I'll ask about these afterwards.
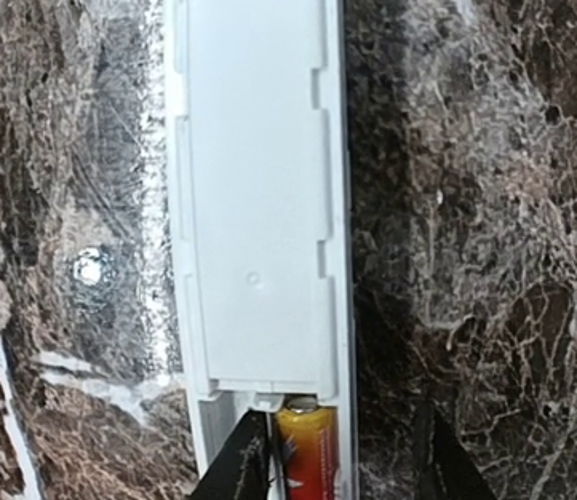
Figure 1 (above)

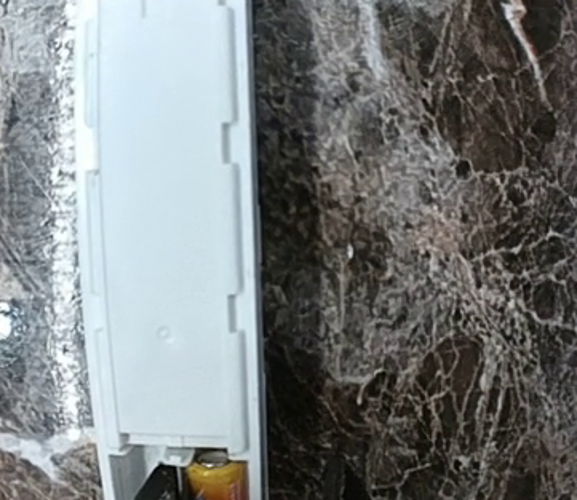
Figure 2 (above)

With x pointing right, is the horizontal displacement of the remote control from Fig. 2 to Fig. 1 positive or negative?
Positive.
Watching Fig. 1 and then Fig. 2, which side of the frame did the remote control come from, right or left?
Right.
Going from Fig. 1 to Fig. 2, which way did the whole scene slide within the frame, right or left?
Left.
